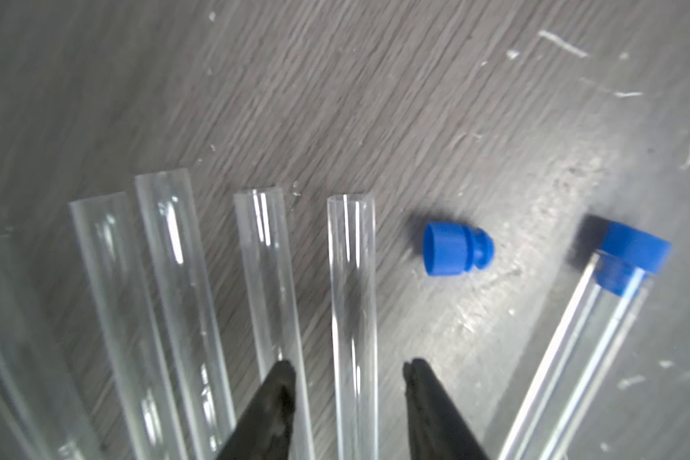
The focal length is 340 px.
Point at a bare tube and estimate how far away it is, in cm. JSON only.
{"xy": [351, 297], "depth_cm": 11.9}
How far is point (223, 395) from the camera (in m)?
0.126
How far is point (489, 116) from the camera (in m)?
0.110
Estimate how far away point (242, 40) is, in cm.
10.9
